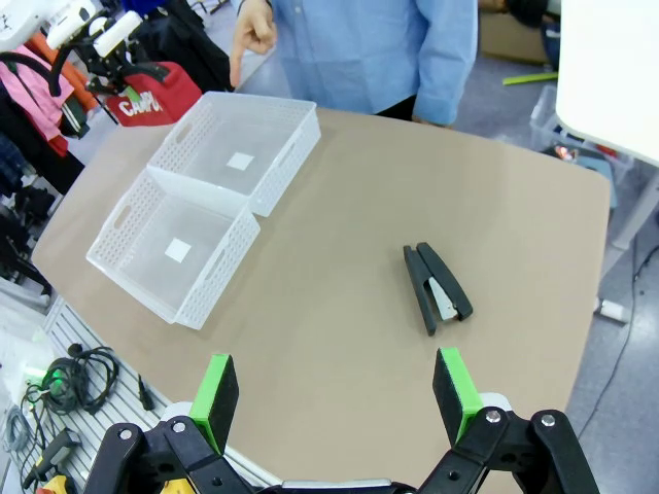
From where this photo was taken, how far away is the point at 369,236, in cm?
The point at 369,236 sits 54.5cm from the camera.
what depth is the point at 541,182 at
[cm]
The point at 541,182 appears at a camera distance of 50.4cm.
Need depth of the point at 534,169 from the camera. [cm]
In this image, the depth of the point at 534,169 is roughly 51.7cm.
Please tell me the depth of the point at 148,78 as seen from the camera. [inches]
Looking through the camera, the point at 148,78 is about 19.0in away.
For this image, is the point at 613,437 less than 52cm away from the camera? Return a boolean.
False
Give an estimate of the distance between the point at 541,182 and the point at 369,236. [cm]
Measured point to point, the point at 541,182 and the point at 369,236 are 28.2cm apart.
